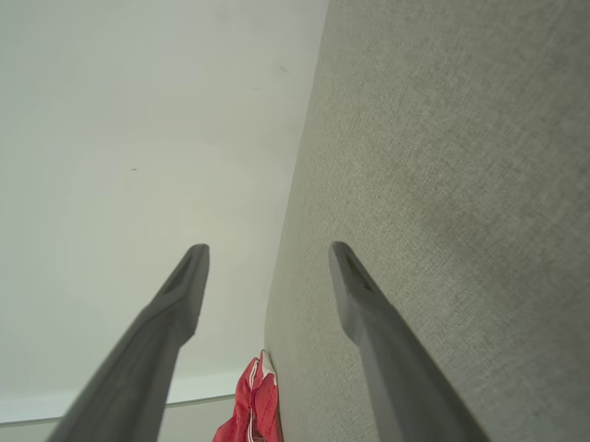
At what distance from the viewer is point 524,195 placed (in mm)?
106

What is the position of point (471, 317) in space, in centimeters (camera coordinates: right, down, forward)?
(7.5, 4.1, 12.6)

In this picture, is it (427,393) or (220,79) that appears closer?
(427,393)

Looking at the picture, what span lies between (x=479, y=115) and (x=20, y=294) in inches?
37.97

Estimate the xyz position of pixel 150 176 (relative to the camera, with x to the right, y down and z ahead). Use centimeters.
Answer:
(-27.0, -8.4, 55.6)

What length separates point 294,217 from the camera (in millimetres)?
370

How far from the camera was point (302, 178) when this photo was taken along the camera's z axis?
351 millimetres

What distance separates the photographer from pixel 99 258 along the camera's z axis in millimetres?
652

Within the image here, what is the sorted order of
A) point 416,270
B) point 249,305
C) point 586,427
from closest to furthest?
point 586,427 → point 416,270 → point 249,305

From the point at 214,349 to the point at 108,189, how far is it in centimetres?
68.8

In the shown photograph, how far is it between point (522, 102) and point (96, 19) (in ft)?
1.661

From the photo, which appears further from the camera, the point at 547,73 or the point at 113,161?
the point at 113,161

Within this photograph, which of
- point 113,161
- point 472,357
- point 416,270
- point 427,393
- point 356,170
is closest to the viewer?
point 427,393

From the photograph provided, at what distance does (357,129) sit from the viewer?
0.214 meters

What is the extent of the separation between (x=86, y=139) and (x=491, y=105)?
0.572m

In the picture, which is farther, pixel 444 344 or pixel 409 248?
pixel 409 248

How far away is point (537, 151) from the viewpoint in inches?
4.01

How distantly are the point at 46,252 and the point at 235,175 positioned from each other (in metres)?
0.454

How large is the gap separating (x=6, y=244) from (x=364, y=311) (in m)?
0.809

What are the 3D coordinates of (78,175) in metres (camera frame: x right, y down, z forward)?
(-0.392, -0.084, 0.525)

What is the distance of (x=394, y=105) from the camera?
17.4 cm

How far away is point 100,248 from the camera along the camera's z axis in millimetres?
635

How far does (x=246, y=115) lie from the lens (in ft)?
1.697
